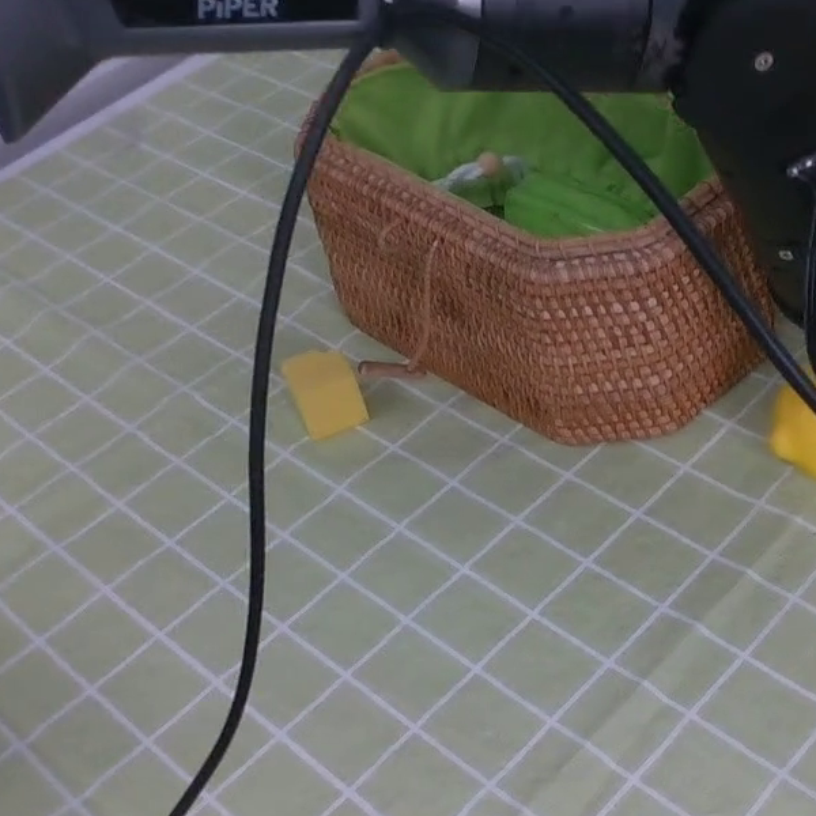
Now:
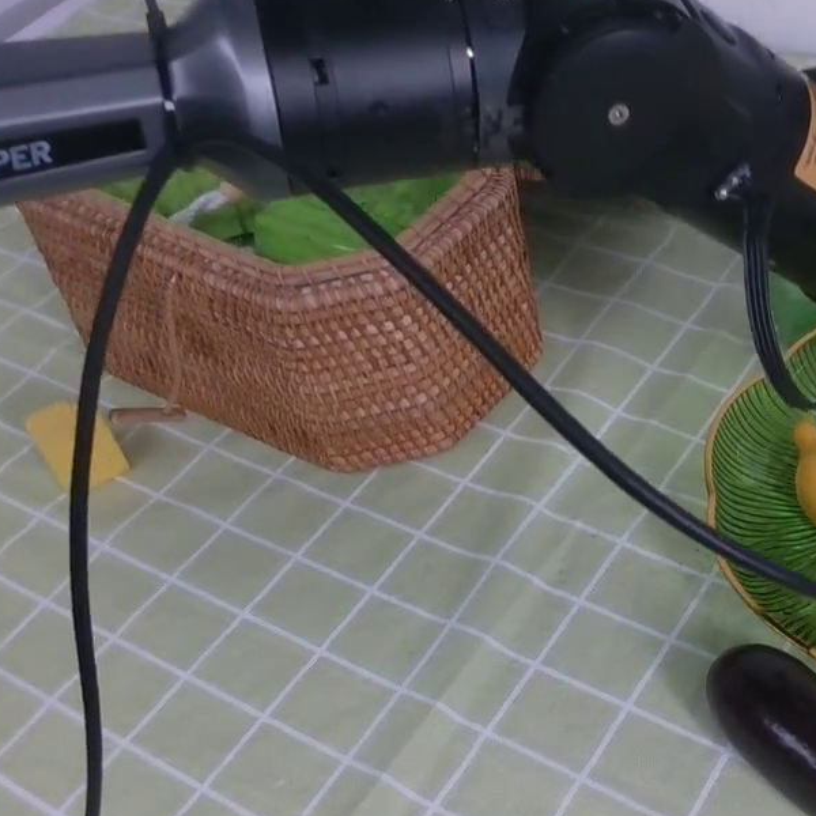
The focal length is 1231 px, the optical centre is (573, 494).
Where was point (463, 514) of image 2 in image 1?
[681, 499]
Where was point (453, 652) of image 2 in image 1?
[663, 633]
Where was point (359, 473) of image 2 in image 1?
[583, 447]
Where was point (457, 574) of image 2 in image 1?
[672, 557]
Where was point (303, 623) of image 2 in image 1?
[519, 585]
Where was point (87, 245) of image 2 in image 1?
[357, 204]
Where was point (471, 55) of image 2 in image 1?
moved
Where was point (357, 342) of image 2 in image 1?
[601, 318]
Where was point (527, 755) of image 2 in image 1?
[729, 743]
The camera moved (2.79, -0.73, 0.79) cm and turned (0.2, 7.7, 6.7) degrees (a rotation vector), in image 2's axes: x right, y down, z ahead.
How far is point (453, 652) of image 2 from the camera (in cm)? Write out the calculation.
In image 1: (663, 633)
Lens distortion: small
With the camera's turn undone = (663, 633) rotated by (-0.2, -7.7, -6.7) degrees = (514, 635)
Parallax in x = 514 - 453 = 61 px
Pixels from centre = 514 - 573 = -59 px
Depth = (focal length * move right - pixels from centre * move ahead) / parallax = (1231 * 2.79 - (-59) * 0.79) / 61 = (3434.49 - (-46.61)) / 61 = 3481.1 / 61 = 57.1 cm
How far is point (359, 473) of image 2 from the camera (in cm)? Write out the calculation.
In image 1: (583, 447)
Lens distortion: small
With the camera's turn undone = (583, 447) rotated by (-0.2, -7.7, -6.7) degrees = (412, 460)
Parallax in x = 412 - 359 = 53 px
Pixels from centre = 412 - 573 = -161 px
Depth = (focal length * move right - pixels from centre * move ahead) / parallax = (1231 * 2.79 - (-161) * 0.79) / 53 = (3434.49 - (-127.19)) / 53 = 3561.68 / 53 = 67.2 cm
